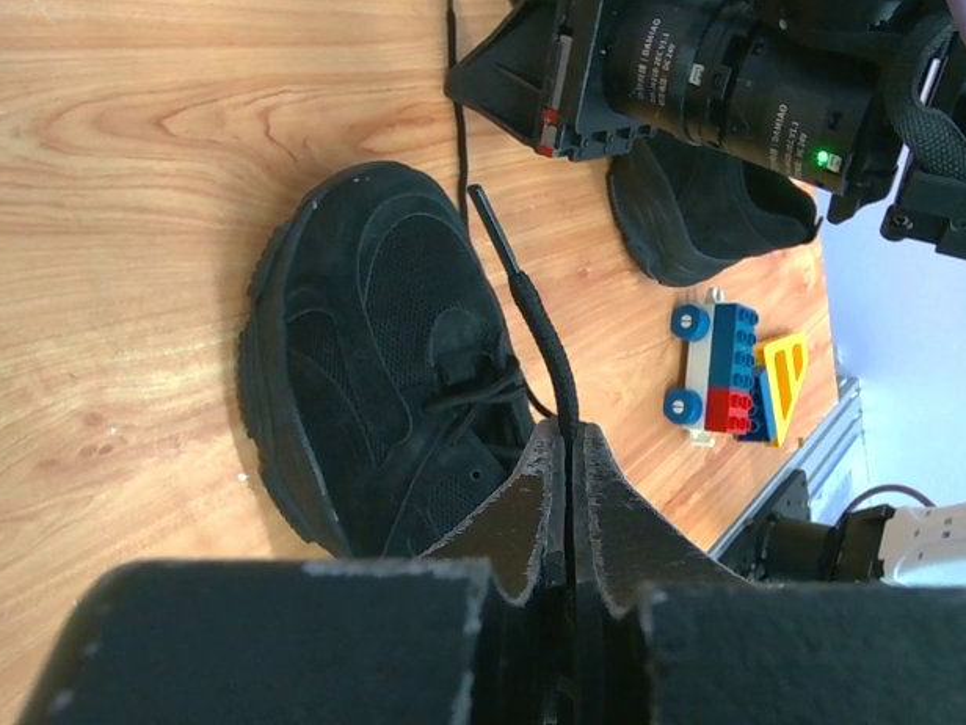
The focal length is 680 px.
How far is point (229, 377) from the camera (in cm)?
26.9
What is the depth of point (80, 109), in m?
0.23
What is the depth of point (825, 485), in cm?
77.7
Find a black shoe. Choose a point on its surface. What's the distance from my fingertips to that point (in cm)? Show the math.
Where the fingertips would meet: pixel (569, 434), depth ≈ 14.9 cm
Black shoe: pixel (386, 418), depth ≈ 25.5 cm
Ahead = object depth - fingertip depth = 25.5 - 14.9 = 10.6 cm
Right of the fingertips ≈ -7.0 cm
Down from the fingertips ≈ 0.6 cm
Distance = sqrt(ahead^2 + right^2 + down^2) = sqrt(10.6^2 + (-7.0)^2 + 0.6^2) = 12.7 cm
